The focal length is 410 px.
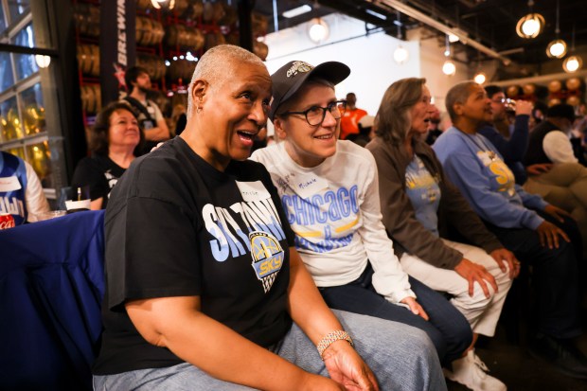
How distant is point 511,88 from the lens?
44.7 feet

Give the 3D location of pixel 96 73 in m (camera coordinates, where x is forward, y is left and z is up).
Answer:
(5.00, 2.40, 1.49)

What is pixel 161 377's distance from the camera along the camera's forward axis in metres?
0.97

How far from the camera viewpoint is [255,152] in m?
1.70

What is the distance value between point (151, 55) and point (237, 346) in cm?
561

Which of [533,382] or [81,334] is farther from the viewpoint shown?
[533,382]

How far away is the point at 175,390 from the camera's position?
3.10 feet

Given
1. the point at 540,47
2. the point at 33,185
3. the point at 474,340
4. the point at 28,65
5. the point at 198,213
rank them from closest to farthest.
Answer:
the point at 198,213
the point at 474,340
the point at 33,185
the point at 28,65
the point at 540,47

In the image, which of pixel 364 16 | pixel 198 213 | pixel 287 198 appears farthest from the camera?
pixel 364 16

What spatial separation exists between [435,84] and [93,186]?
1148cm

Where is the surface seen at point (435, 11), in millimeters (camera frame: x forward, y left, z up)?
(9617, -3316, 4303)

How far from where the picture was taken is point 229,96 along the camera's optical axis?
43.6 inches

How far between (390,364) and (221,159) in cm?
76

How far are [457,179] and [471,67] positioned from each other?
47.3 feet

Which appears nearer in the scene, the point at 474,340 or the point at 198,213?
the point at 198,213

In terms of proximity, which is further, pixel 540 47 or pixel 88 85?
pixel 540 47

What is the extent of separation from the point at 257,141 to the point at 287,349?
12.0 ft

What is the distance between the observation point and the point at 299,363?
121 cm

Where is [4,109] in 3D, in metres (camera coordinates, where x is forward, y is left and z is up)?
(5.19, 3.66, 1.09)

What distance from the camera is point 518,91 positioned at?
45.0 ft

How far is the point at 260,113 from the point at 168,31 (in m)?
5.43

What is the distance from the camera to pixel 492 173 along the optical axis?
251cm

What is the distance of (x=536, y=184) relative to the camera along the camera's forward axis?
3209 millimetres
